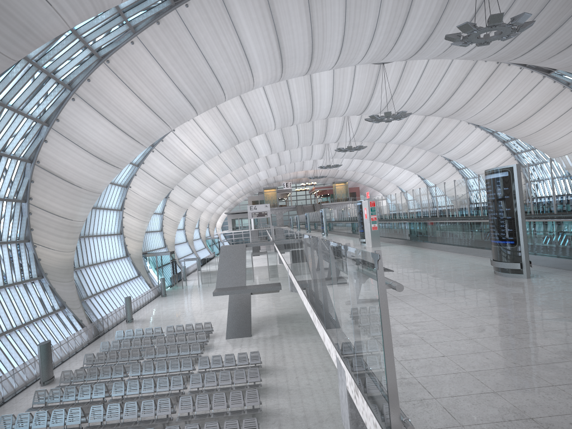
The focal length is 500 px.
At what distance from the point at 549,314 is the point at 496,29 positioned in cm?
2101

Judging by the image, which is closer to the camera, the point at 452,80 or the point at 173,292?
the point at 452,80

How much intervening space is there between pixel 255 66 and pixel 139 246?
26463 millimetres

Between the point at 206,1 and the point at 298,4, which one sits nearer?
the point at 206,1

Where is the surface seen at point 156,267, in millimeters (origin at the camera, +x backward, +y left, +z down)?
(-53247, 13960, 5734)

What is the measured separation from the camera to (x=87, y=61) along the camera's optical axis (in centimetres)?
2451

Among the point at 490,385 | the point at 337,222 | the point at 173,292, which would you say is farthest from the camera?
the point at 173,292

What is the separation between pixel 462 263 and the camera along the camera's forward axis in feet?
35.8

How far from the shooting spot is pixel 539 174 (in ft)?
39.7

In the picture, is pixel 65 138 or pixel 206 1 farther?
pixel 65 138

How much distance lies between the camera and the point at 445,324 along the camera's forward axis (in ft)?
17.8

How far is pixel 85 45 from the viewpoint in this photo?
22.8 m

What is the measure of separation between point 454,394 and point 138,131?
2918 cm

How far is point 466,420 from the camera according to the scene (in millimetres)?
2949

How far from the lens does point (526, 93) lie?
46349mm

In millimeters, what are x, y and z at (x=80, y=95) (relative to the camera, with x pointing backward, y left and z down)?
(-25870, 10721, -6228)

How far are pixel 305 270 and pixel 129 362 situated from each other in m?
17.7

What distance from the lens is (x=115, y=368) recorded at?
20.6 m

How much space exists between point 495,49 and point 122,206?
33542 millimetres

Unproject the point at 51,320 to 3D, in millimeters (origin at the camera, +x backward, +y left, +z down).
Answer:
(-27899, 13229, 5993)

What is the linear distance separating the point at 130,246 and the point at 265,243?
20742 mm

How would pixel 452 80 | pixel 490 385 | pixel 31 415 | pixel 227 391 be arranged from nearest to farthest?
1. pixel 490 385
2. pixel 31 415
3. pixel 227 391
4. pixel 452 80

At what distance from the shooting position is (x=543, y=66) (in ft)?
122
